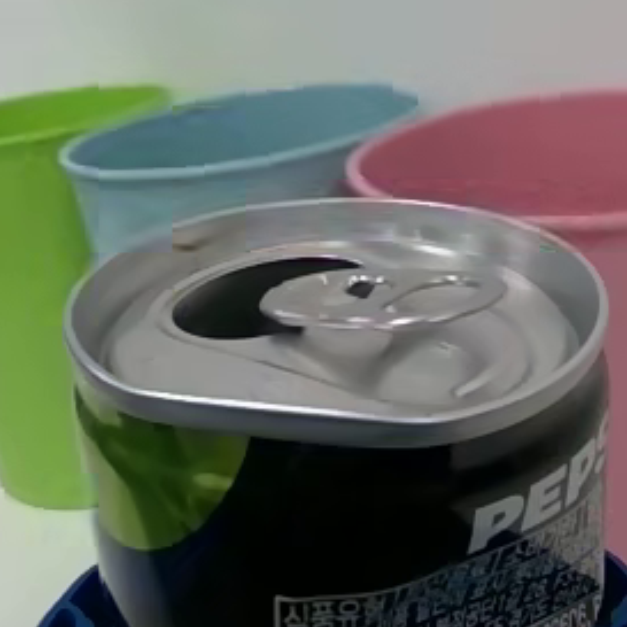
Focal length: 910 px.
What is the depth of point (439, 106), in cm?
46.0
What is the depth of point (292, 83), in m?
0.515
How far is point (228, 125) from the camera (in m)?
0.487
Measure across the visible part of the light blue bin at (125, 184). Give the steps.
Physical size: about 15.7 cm
Opposite edges: (79, 200), (417, 105)
Size in the image = sqrt((417 - 79)^2 + (200 - 105)^2) = 351 px
